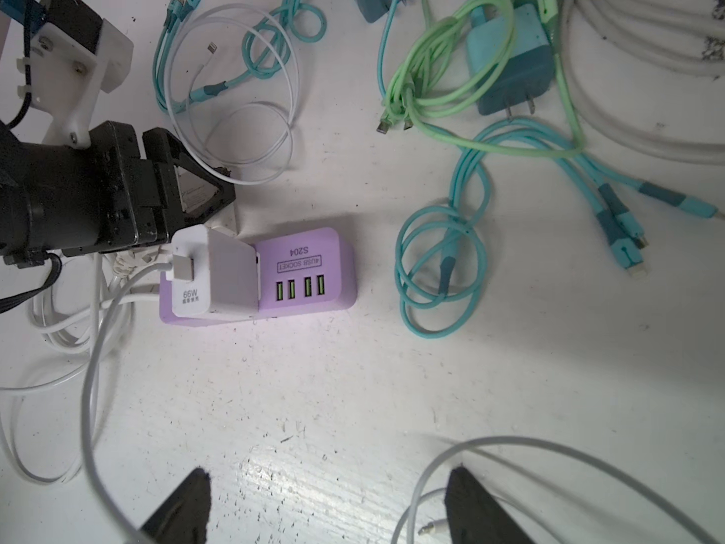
- Would the test x < width / 2 evaluate to true for the white charger?
[A] yes
[B] no
- [A]
- If a spotlight crossed the photo starting at the right edge, would it light the white charger after or before lighting the centre?
[A] before
[B] after
- [B]
